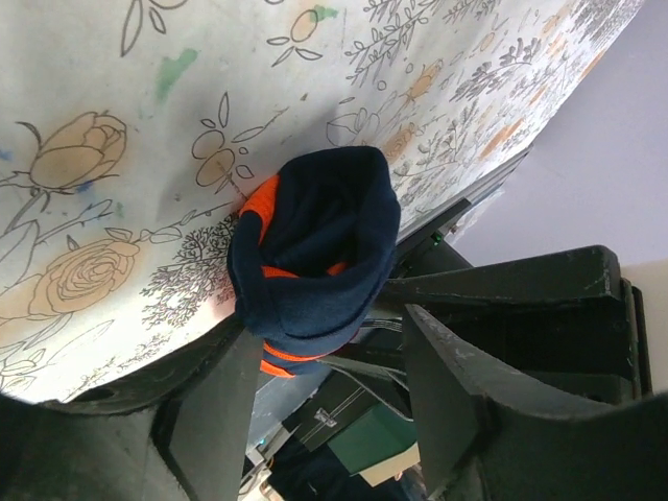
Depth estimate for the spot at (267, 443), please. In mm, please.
It's 793 millimetres away.
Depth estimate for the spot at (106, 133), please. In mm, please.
It's 87 millimetres away.
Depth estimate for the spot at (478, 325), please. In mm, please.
It's 208 millimetres away.
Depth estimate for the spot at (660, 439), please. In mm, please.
It's 33 millimetres away.
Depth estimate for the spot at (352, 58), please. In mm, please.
It's 133 millimetres away.
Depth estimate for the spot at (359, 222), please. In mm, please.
It's 138 millimetres away.
